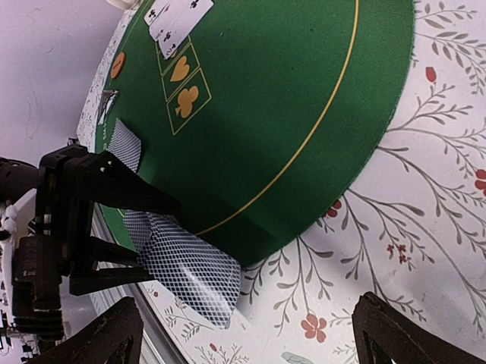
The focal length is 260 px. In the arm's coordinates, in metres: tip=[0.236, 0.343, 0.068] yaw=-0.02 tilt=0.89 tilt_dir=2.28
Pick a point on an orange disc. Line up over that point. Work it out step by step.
Orange disc: pixel (118, 64)
Spot straight below the gripper: (311, 284)
Offset right in the picture: about -0.310 m
Offset up in the picture: about 0.301 m
Picture right, in the arm's axes = (cos(yaw), sin(yaw)) = (cos(-0.02), sin(-0.02)) = (1.000, -0.020)
Picture up, in the arm's axes = (-sin(yaw), cos(yaw)) = (0.020, 1.000)
Move = offset right * picture right + offset up * picture up = -0.310 * (1.000, -0.020) + 0.301 * (0.020, 1.000) = (-0.304, 0.307) m
Goal = tip + move = (0.236, 0.343) + (-0.304, 0.307) = (-0.068, 0.650) m
Length of the move = sqrt((-0.304)^2 + 0.307^2) = 0.432 m
Lined up before the move (within 0.02 m)? 0.432 >= 0.02, so no
